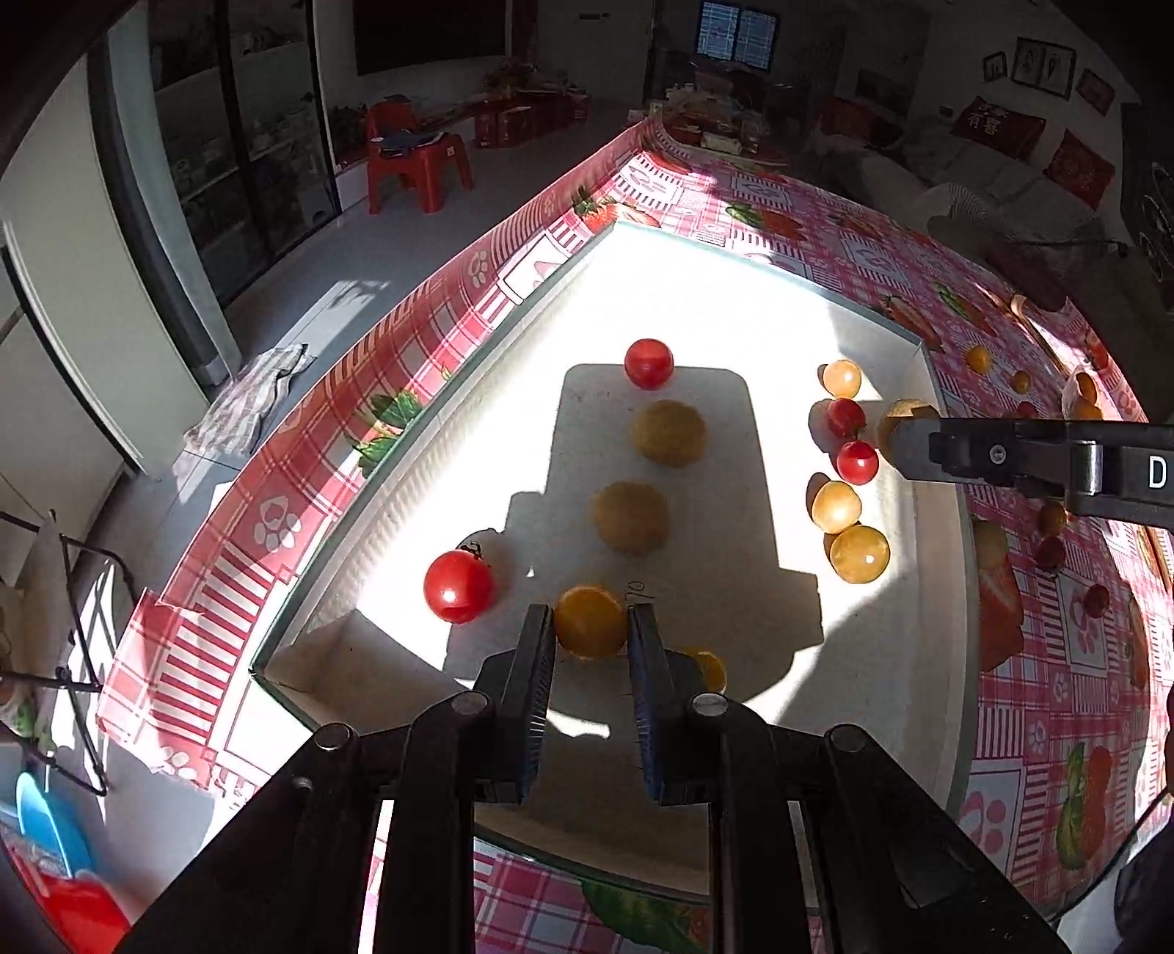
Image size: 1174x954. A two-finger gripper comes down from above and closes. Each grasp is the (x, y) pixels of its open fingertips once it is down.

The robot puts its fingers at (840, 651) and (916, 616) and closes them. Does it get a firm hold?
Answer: No

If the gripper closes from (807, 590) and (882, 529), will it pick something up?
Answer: Yes

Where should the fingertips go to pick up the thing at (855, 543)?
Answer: [[795, 575], [881, 520]]

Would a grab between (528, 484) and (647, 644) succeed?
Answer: No

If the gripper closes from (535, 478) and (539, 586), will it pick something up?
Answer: No

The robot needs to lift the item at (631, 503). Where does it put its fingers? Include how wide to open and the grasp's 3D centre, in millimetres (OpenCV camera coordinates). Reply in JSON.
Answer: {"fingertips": [[557, 510], [692, 553]], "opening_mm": 48, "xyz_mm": [11, 10, 151]}

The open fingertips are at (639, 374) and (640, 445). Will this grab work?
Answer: No

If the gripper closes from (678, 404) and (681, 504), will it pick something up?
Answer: Yes

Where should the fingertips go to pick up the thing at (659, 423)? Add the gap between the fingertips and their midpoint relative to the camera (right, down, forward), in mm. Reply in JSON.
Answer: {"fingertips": [[572, 440], [744, 443]], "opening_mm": 71, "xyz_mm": [28, -24, 174]}

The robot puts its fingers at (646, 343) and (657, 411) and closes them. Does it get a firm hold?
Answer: Yes

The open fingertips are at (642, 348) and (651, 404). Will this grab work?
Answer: Yes

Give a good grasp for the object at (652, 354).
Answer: [[571, 357], [721, 393]]

